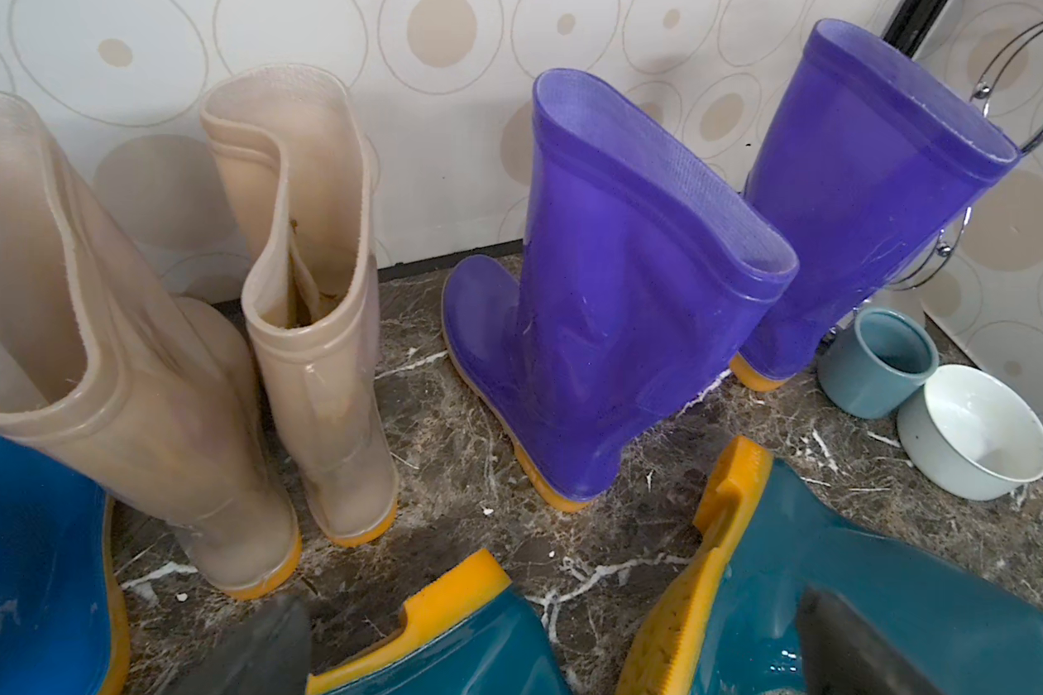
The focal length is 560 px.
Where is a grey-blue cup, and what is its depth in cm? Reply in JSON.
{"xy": [863, 360], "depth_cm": 49.2}
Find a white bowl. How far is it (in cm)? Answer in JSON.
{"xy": [1006, 457], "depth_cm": 50.5}
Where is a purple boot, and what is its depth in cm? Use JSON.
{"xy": [586, 346], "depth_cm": 32.1}
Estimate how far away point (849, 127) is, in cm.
38.1
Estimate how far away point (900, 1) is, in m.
0.633
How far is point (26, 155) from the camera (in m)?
0.237
